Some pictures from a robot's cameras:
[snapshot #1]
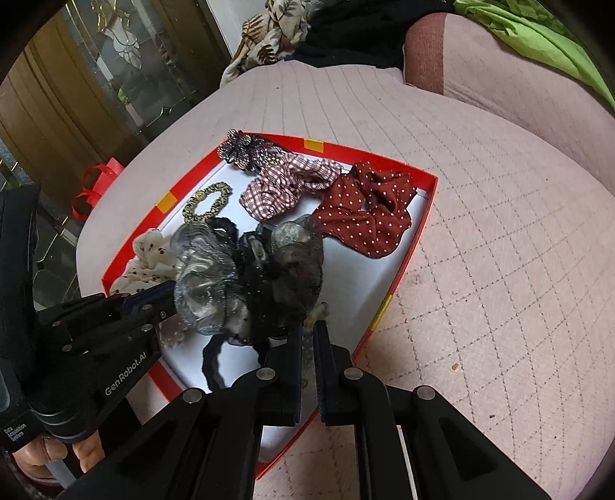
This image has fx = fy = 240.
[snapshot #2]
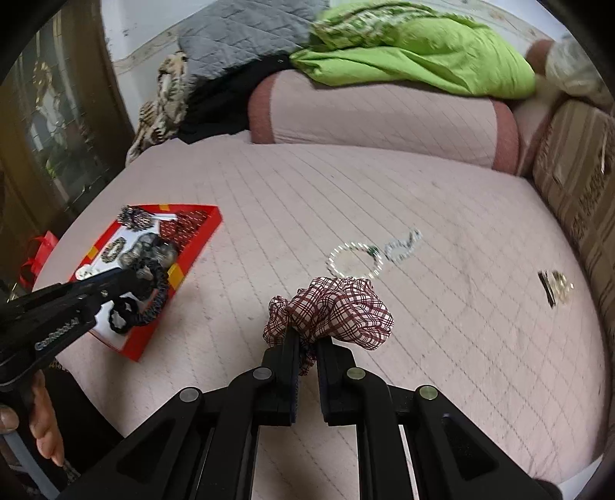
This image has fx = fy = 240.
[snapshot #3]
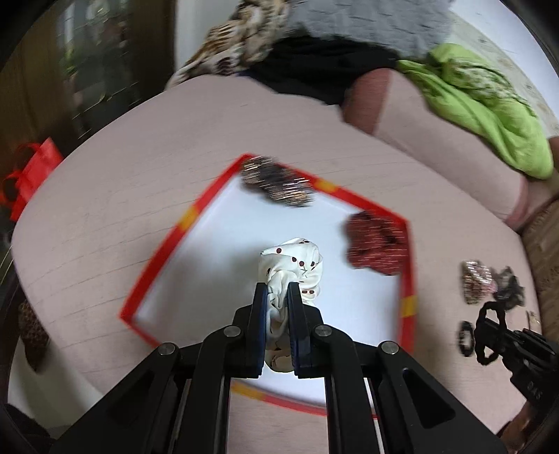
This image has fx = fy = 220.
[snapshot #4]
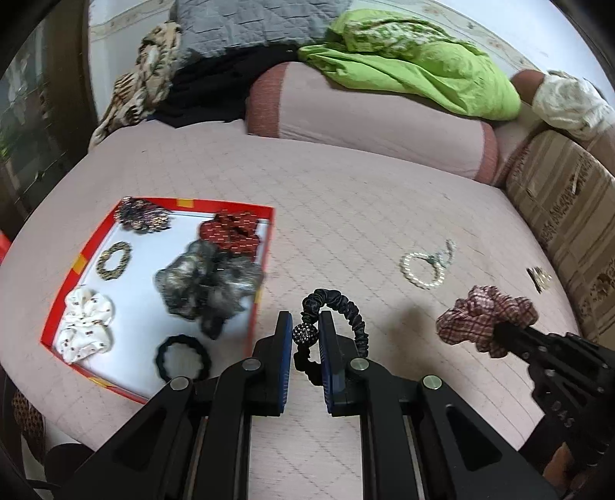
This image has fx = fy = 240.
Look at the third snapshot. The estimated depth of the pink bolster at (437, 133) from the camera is 439 mm.
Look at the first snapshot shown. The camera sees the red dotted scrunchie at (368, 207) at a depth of 181 mm.
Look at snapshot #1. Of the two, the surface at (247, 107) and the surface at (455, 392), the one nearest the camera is the surface at (455, 392).
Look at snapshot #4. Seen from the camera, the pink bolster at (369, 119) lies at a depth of 529 mm.
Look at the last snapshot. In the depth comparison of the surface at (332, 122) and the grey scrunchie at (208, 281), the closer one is the grey scrunchie at (208, 281).
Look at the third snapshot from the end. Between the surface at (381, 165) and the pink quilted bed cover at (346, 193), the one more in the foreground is the pink quilted bed cover at (346, 193).
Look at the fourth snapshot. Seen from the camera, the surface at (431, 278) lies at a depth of 308 mm.
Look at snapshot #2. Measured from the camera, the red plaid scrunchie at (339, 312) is 107 mm away.
